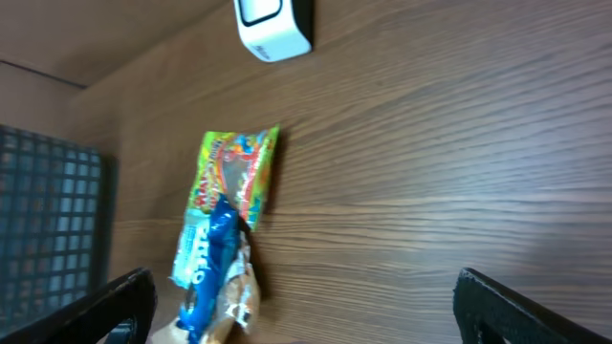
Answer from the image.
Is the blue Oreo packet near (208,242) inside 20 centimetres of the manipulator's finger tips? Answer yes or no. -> no
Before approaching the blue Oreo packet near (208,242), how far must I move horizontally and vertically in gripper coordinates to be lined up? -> left: 12.6 centimetres / down: 18.4 centimetres
